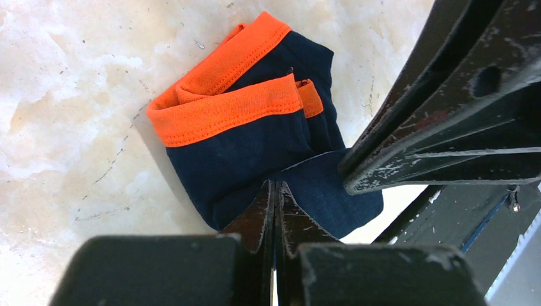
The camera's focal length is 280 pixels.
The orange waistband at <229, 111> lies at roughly 14 centimetres from the camera.
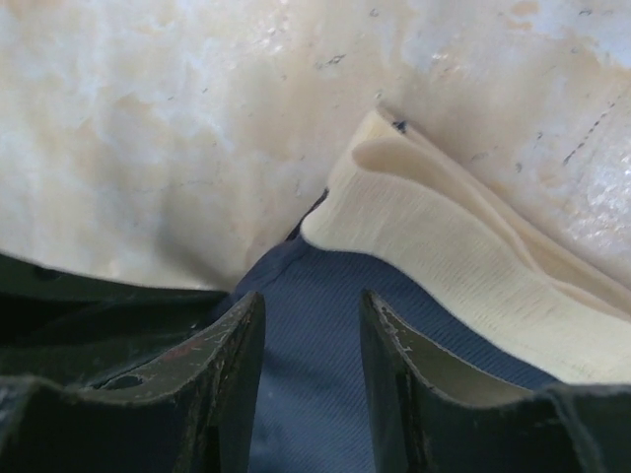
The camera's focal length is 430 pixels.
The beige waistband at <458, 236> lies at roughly 13 centimetres from the camera.
